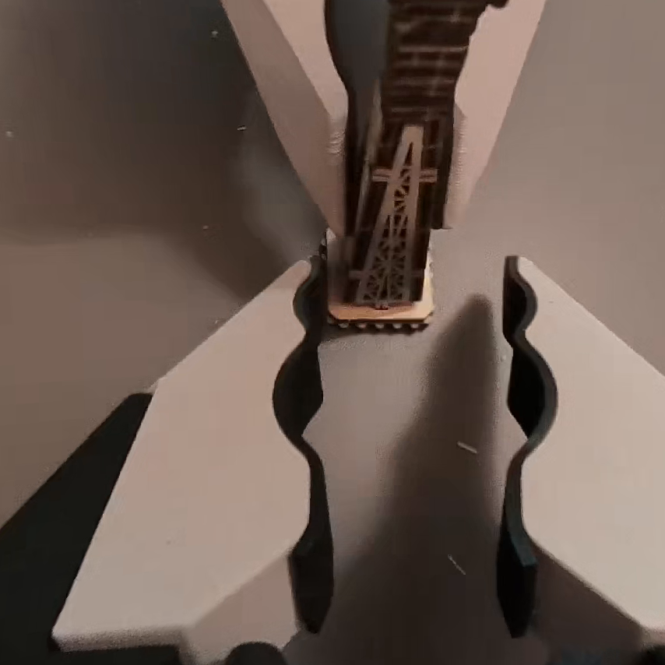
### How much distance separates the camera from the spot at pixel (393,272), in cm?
13.7 cm

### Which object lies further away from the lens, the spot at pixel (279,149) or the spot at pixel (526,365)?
The spot at pixel (279,149)

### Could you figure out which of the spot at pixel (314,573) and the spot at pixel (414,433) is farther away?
The spot at pixel (414,433)

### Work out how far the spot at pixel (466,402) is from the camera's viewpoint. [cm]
15.3 cm

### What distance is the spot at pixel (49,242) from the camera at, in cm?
15.8 cm

